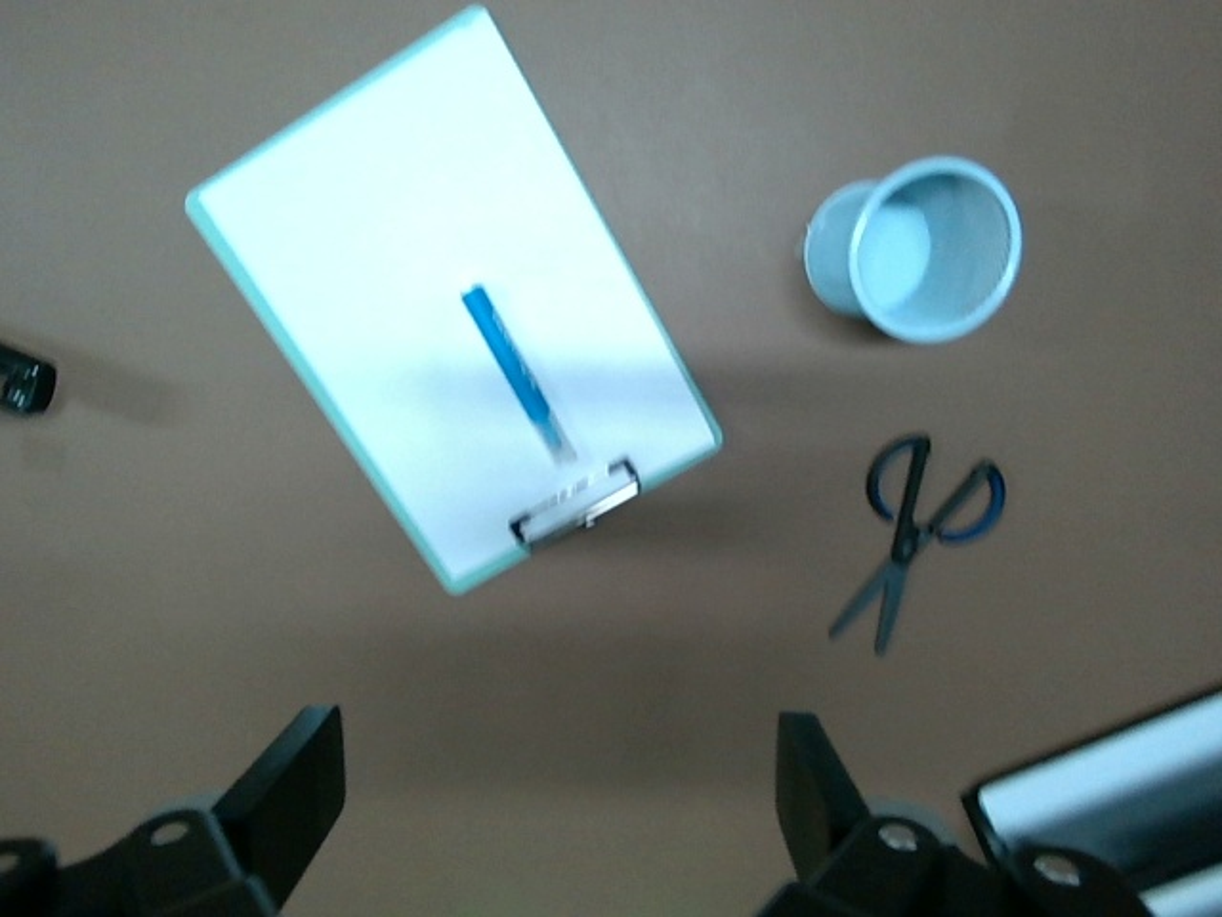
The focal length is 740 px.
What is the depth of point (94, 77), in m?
0.44
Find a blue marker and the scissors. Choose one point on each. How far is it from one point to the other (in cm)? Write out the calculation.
Blue marker: at (478, 300), depth: about 46.4 cm
Scissors: at (913, 533), depth: about 51.8 cm
Difference in the image plane: about 33.3 cm
Depth difference = 51.8 - 46.4 = 5.4 cm
Total distance = sqrt(difference in the image plane^2 + depth difference^2) = sqrt(33.3^2 + 5.4^2) = 33.7 cm
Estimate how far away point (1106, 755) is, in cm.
54.5
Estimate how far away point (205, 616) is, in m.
0.53
